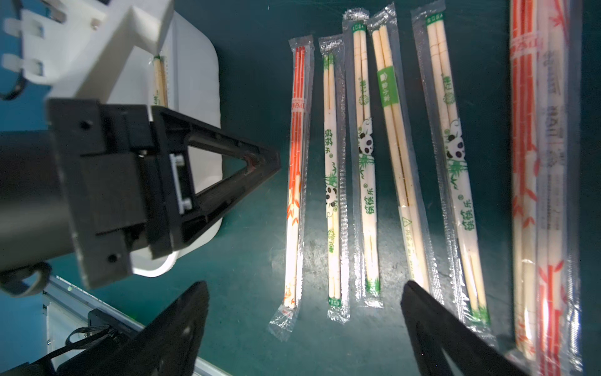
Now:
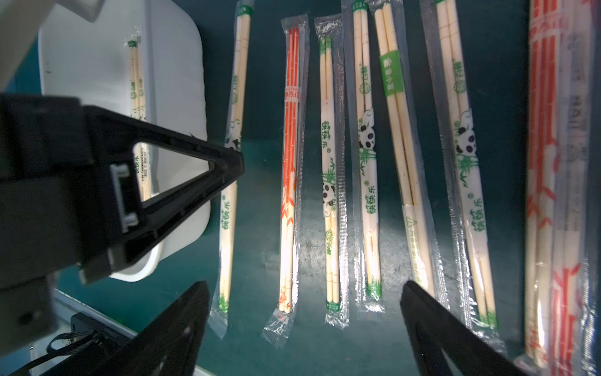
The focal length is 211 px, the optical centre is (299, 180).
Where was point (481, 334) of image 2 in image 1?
[473, 328]
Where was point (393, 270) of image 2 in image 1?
[391, 268]
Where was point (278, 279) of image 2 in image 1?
[283, 276]
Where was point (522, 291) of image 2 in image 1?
[511, 287]
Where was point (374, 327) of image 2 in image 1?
[373, 322]
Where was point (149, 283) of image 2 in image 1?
[165, 280]
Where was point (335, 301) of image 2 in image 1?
[337, 297]
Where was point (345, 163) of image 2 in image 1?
[346, 167]
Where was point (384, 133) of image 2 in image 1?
[381, 140]
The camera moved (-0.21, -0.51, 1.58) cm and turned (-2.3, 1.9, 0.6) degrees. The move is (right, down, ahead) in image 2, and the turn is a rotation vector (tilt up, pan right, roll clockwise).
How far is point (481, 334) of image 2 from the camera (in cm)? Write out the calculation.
In image 1: (473, 328)
Lens distortion: small, but non-square pixels can throw off triangulation
Depth ≈ 13.9 cm
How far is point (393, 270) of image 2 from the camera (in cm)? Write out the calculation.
In image 1: (391, 268)
Lens distortion: small, but non-square pixels can throw off triangulation
Depth ≈ 15.8 cm
